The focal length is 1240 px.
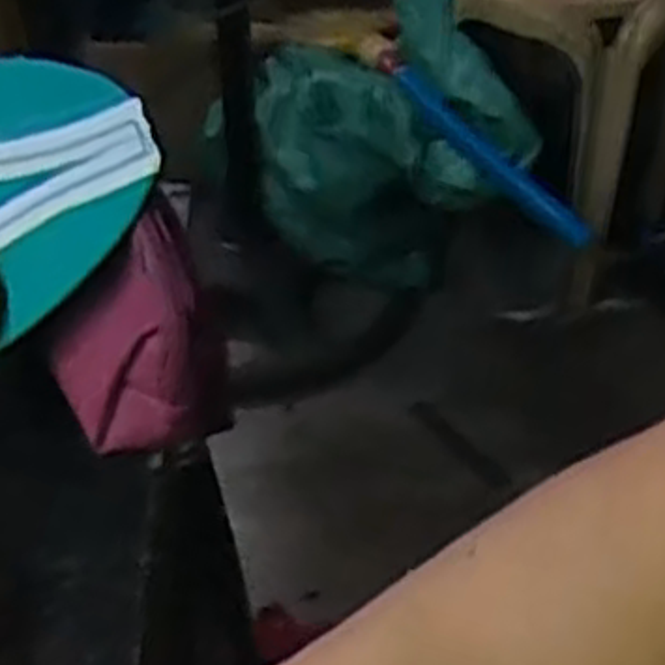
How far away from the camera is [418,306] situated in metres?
1.788

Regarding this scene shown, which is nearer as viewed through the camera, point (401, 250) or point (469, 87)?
point (469, 87)

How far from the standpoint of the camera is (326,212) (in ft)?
5.560

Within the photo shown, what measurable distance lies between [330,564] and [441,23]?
691 millimetres

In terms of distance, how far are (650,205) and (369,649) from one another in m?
1.527

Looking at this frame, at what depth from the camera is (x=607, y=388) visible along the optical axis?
1.609 m

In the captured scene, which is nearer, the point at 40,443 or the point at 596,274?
the point at 40,443

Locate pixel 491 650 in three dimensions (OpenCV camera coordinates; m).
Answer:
(0.043, 0.086, 0.329)

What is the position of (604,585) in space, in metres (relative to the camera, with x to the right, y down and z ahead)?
(0.075, 0.069, 0.332)

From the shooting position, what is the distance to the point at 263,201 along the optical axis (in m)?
1.756

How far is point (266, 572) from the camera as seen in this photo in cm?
149.2

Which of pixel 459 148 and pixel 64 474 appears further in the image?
pixel 459 148

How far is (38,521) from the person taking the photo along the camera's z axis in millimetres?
475

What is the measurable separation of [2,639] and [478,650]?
18.9 centimetres

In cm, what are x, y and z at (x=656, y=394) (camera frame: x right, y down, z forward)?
(42.6, 8.0, 160.3)

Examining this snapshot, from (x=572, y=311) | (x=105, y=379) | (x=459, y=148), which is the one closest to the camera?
(x=105, y=379)

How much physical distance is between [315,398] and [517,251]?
389 mm

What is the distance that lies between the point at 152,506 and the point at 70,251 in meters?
0.107

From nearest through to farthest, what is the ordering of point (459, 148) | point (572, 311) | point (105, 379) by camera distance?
point (105, 379) → point (459, 148) → point (572, 311)

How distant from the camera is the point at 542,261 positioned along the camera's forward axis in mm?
1778

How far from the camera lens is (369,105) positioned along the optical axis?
155.5 centimetres

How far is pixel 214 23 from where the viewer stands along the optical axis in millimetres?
1641

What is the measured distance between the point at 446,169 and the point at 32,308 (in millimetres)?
1118
